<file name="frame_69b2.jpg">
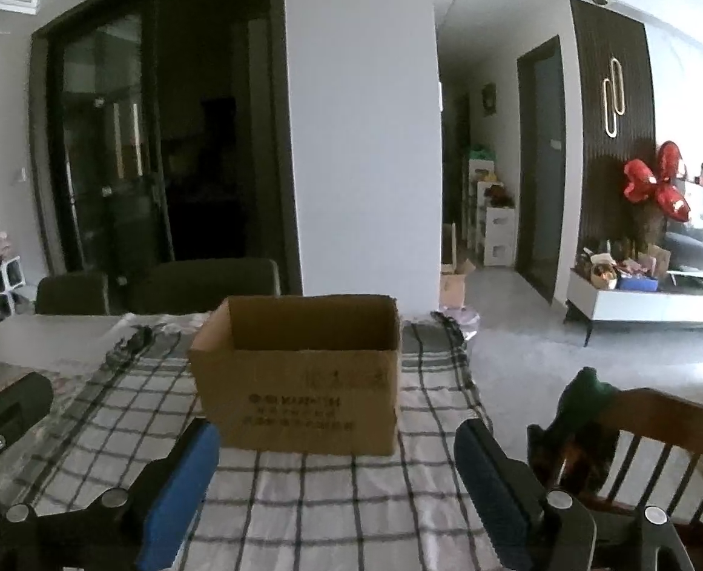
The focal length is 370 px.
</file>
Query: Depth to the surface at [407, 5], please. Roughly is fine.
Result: 1.2 meters
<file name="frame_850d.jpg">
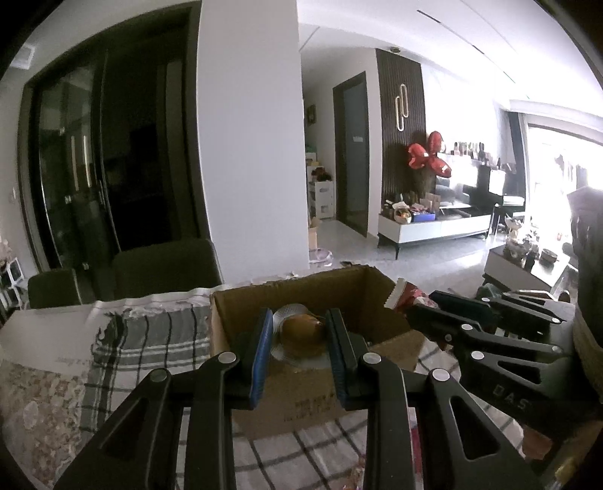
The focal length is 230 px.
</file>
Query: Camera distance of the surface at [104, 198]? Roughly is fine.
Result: 1.0 meters
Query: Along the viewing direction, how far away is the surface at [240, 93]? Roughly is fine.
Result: 1.0 meters
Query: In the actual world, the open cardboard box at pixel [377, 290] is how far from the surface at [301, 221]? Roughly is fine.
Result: 1.1 meters
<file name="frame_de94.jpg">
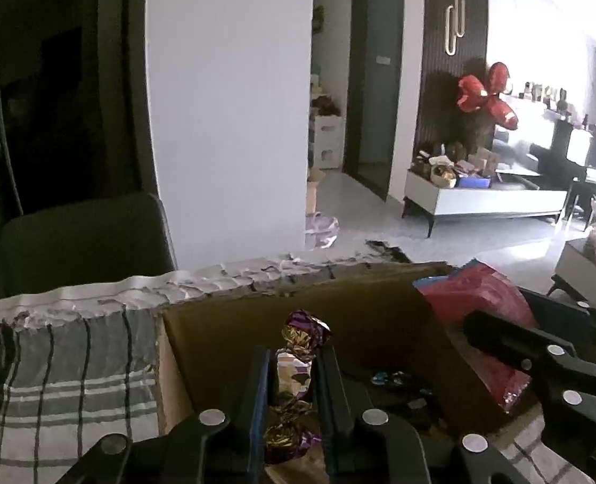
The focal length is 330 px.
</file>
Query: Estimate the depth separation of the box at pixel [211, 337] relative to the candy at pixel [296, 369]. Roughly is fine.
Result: 0.1 meters
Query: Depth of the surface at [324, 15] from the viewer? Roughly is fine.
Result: 3.2 meters
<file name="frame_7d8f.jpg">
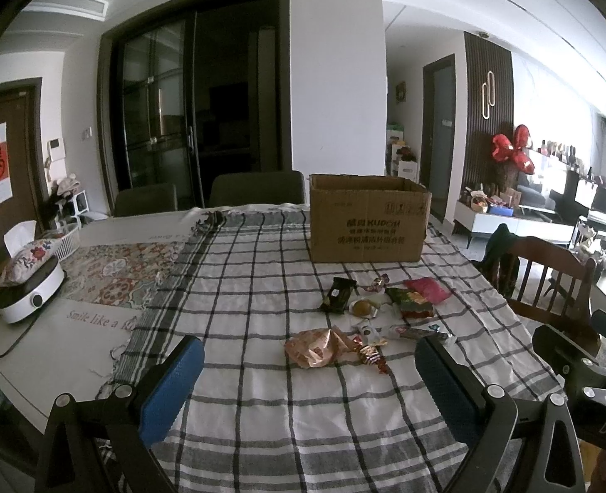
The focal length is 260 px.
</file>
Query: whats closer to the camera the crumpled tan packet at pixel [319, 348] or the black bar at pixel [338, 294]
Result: the crumpled tan packet
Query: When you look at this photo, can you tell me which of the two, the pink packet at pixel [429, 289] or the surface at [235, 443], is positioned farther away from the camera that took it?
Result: the pink packet at pixel [429, 289]
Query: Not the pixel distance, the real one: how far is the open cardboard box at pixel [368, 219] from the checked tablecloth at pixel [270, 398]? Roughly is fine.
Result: 0.3 meters
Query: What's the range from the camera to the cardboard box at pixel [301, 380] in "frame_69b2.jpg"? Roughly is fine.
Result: 0.4 meters
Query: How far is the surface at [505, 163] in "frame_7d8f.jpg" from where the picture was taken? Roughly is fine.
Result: 2.0 meters
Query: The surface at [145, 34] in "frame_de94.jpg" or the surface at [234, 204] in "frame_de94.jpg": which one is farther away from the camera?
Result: the surface at [234, 204] in "frame_de94.jpg"
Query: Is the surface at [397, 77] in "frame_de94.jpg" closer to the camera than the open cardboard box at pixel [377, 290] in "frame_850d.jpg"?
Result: no
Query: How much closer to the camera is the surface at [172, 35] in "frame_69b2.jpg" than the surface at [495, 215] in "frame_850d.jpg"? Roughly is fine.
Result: 1.2 meters
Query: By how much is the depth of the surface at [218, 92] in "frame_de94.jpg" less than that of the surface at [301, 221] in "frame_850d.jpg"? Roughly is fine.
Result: 0.4 meters
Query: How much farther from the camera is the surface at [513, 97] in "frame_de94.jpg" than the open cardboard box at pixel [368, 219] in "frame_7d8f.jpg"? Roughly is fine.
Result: 1.7 meters
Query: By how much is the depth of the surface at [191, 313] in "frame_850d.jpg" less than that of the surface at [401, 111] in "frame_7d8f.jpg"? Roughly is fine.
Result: 3.3 meters
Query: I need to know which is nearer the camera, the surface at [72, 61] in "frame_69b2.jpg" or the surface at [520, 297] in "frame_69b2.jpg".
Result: the surface at [72, 61] in "frame_69b2.jpg"
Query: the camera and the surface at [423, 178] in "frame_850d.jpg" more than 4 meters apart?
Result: no
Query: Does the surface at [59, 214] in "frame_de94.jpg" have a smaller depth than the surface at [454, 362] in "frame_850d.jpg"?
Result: no
